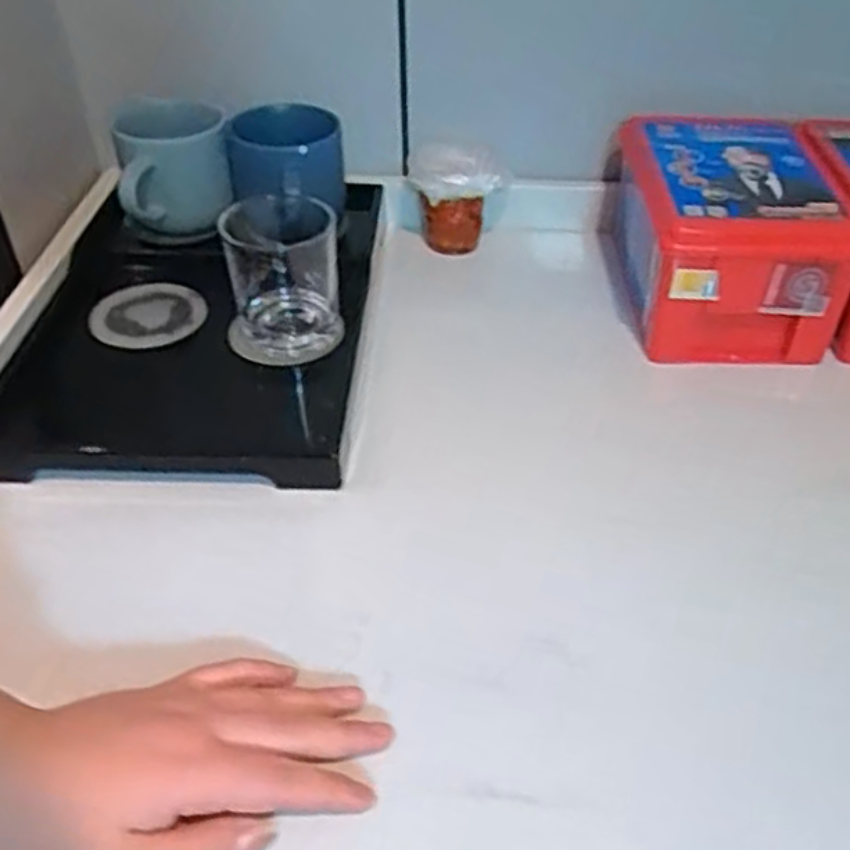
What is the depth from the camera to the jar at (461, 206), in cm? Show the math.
Edge pixels: (456, 145), (456, 255)
Physical size parallel to the image plane ≈ 9.4 cm
Size in pixels = 255 - 145 = 110 px
Focal length ≈ 880 px
Distance from the camera = focal length · physical size / size in pixels = 880 · 9.4 / 110 = 75.2 cm
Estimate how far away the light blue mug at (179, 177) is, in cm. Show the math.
Edge pixels: (173, 100), (173, 237)
Physical size parallel to the image plane ≈ 10.7 cm
Size in pixels = 237 - 100 = 137 px
Distance from the camera = focal length · physical size / size in pixels = 880 · 10.7 / 137 = 68.7 cm
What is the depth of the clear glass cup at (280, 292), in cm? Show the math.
Edge pixels: (280, 196), (280, 367)
Physical size parallel to the image plane ≈ 11.6 cm
Size in pixels = 367 - 196 = 171 px
Distance from the camera = focal length · physical size / size in pixels = 880 · 11.6 / 171 = 59.7 cm
